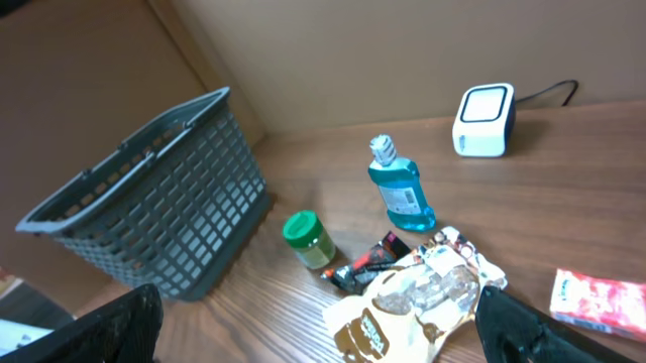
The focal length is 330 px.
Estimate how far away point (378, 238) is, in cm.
56.4
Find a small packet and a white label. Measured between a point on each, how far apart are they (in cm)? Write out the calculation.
Small packet: pixel (350, 277), depth ~ 48.0 cm
White label: pixel (400, 200), depth ~ 50.7 cm
Offset in the image plane ~ 13.7 cm
Depth offset = 50.7 - 48.0 = 2.7 cm
Total distance = sqrt(offset in the image plane**2 + depth offset**2) = sqrt(13.7**2 + 2.7**2) = 14.0 cm
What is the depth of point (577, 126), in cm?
56.5
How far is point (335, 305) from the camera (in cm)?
48.1
